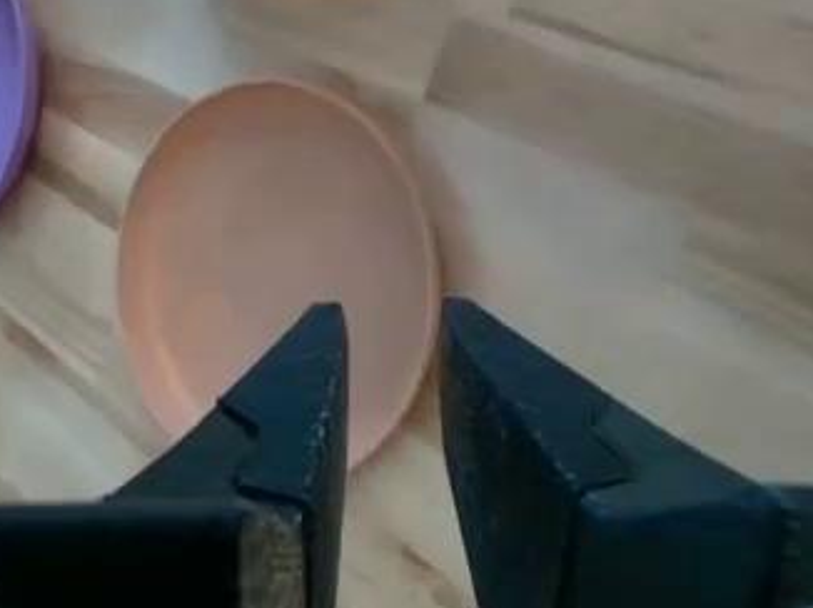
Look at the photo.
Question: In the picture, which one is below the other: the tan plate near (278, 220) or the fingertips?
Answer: the fingertips

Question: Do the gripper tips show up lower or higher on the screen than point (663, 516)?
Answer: higher

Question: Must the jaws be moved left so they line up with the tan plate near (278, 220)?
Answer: yes

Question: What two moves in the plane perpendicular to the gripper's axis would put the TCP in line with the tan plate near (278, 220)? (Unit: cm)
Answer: left 2.9 and down 9.2

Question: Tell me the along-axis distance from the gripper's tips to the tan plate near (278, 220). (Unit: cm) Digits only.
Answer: 26.6

